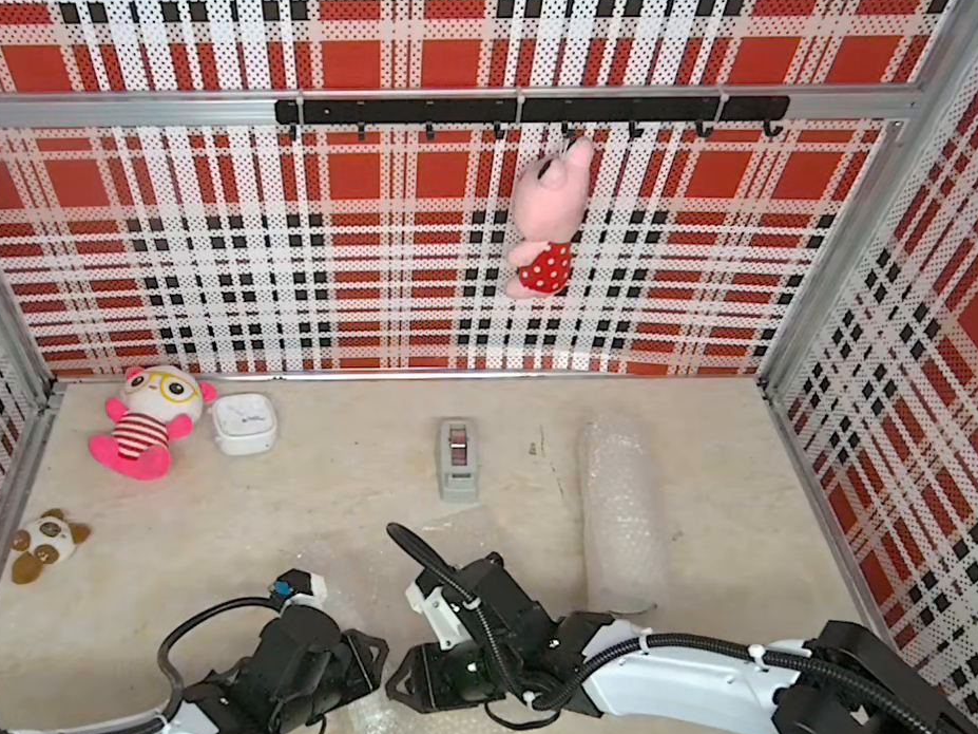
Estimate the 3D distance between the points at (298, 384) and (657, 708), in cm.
84.7
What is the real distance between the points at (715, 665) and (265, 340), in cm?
88.6
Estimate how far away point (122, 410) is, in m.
1.113
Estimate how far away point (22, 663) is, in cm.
93.9
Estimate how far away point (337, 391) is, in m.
1.239
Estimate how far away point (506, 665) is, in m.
0.677
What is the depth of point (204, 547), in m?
1.040
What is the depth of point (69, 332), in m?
1.205
